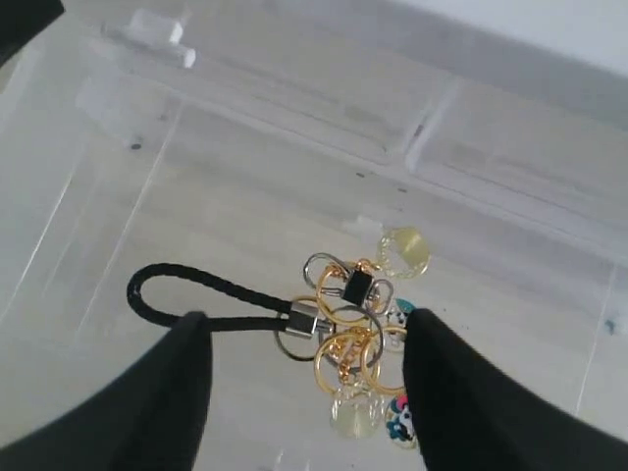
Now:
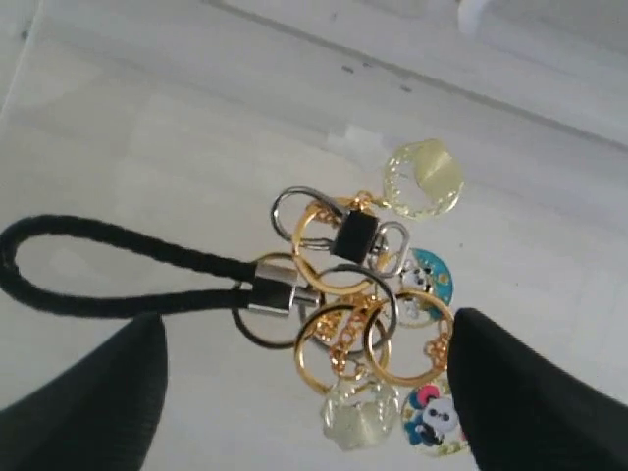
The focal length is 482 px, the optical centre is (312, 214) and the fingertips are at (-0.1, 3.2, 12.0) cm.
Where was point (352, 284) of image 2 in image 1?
[355, 319]
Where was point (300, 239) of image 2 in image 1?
[321, 288]
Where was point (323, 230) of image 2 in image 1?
[336, 282]
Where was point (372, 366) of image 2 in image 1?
[366, 378]
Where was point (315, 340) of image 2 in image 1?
[328, 357]
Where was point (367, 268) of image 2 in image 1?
[364, 309]
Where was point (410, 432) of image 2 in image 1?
[390, 429]
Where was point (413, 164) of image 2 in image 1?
[397, 242]
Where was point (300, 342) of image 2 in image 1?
[318, 357]
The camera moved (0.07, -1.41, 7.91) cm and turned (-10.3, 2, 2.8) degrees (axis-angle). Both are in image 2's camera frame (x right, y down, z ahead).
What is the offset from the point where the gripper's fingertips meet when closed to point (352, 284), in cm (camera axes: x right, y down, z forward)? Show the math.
Match in image 1: (355, 319)
Lens distortion: small
With the camera's turn undone = (355, 319) rotated by (10.3, -2, -2.8) degrees = (340, 229)
Shift in y = 229 − 284 = -55 px
Pixels from centre = 229 − 214 = 15 px
Depth = (focal length × move down − pixels from centre × move ahead) / shift = (482 × (-1.41) − 15 × 7.91) / (-55) = (-679.62 − 118.65) / (-55) = -798.27 / (-55) = 14.5 cm
Right of the camera = (x − centre x) × depth / focal length = (352 − 312) × 14.5 / 482 = 1.2 cm
Down from the camera = (y − centre y) × depth / focal length = (284 − 214) × 14.5 / 482 = 2.1 cm
From the fingertips = (right, down, depth) − fingertips = (1.2, 2.1, 14.5) − (-0.1, 3.2, 12.0) = (1.3, -1.1, 2.5) cm
Between the fingers? no
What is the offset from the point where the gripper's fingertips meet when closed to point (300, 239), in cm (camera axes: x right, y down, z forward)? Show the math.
Match in image 1: (321, 288)
Lens distortion: small
With the camera's turn undone = (321, 288) rotated by (10.3, -2, -2.8) degrees = (306, 201)
Shift in y = 201 − 239 = -38 px
Pixels from centre = 201 − 214 = -13 px
Depth = (focal length × move down − pixels from centre × move ahead) / shift = (482 × (-1.41) − (-13) × 7.91) / (-38) = (-679.62 − (-102.83)) / (-38) = -576.79 / (-38) = 15.2 cm
Right of the camera = (x − centre x) × depth / focal length = (300 − 312) × 15.2 / 482 = -0.4 cm
Down from the camera = (y − centre y) × depth / focal length = (239 − 214) × 15.2 / 482 = 0.8 cm
From the fingertips = (right, down, depth) − fingertips = (-0.4, 0.8, 15.2) − (-0.1, 3.2, 12.0) = (-0.3, -2.4, 3.2) cm
Between the fingers? no
